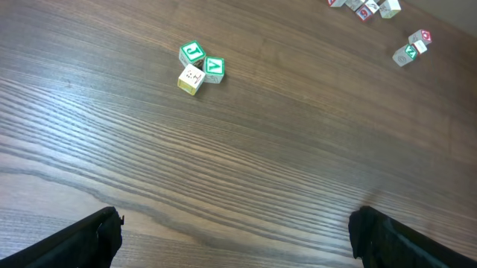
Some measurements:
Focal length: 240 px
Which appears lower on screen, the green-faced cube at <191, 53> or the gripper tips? The gripper tips.
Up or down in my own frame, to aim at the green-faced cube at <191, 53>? Up.
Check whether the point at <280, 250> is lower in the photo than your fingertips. Yes.
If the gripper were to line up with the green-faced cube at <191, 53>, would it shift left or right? Left.
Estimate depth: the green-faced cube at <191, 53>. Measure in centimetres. 36.8 centimetres.
